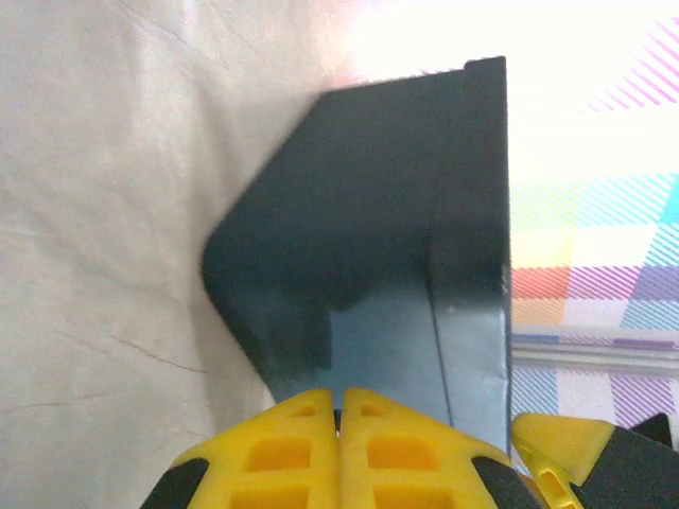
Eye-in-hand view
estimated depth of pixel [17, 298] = 6.7 cm
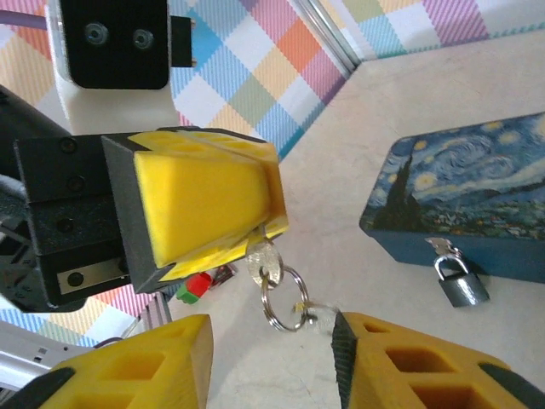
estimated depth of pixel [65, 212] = 12.9 cm
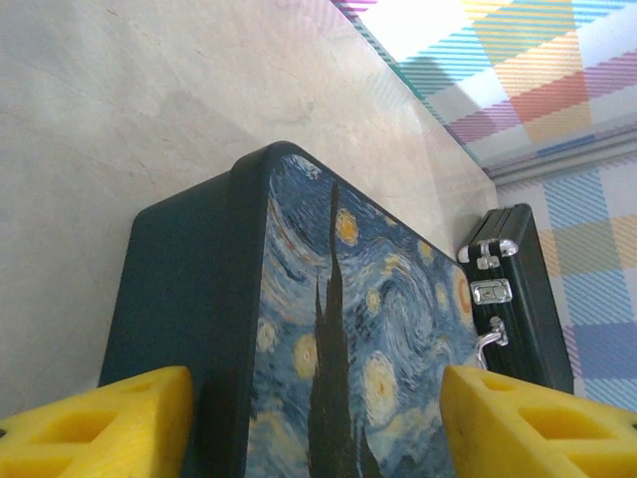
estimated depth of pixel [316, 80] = 28.4 cm
